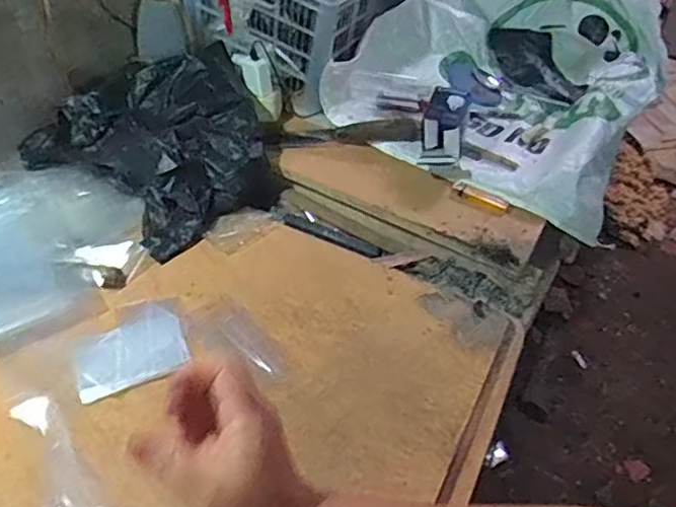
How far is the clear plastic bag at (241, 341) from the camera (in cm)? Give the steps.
Edges: (186, 318), (286, 367)
Actual size ≈ 12.5 cm
Size in the image = √((286 − 186)² + (367 − 318)²) = 111 px
Focal length ≈ 630 px
Distance = focal length × actual size ÷ size in the image = 630 × 12.5 ÷ 111 = 70.9 cm
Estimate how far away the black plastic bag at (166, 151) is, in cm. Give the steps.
Edges: (25, 167), (230, 60)
Actual size ≈ 32.9 cm
Size in the image = √((230 − 25)² + (167 − 60)²) = 231 px
Distance = focal length × actual size ÷ size in the image = 630 × 32.9 ÷ 231 = 89.7 cm
